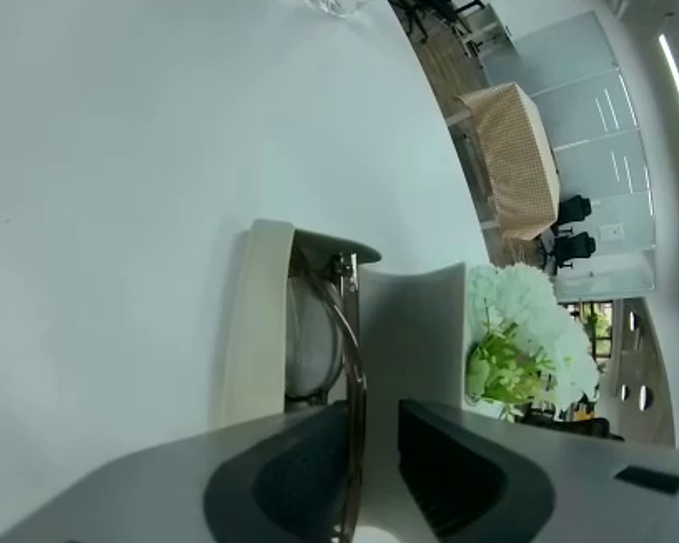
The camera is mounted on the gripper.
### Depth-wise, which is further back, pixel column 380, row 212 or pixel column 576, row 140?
When pixel column 380, row 212 and pixel column 576, row 140 are compared by camera distance, the farther is pixel column 576, row 140.

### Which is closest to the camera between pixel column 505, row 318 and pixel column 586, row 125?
Of pixel column 505, row 318 and pixel column 586, row 125, the lower depth value goes to pixel column 505, row 318.

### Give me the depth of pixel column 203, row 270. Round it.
The distance from the camera to pixel column 203, row 270 is 0.10 metres.

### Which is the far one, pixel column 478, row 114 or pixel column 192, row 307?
Of pixel column 478, row 114 and pixel column 192, row 307, the more distant from the viewpoint is pixel column 478, row 114.

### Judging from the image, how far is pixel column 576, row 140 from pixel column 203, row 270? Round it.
The vector from pixel column 576, row 140 to pixel column 203, row 270 has a length of 4.86 metres.

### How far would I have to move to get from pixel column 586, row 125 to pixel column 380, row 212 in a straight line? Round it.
A straight line from pixel column 586, row 125 to pixel column 380, row 212 would be 4.77 metres long.

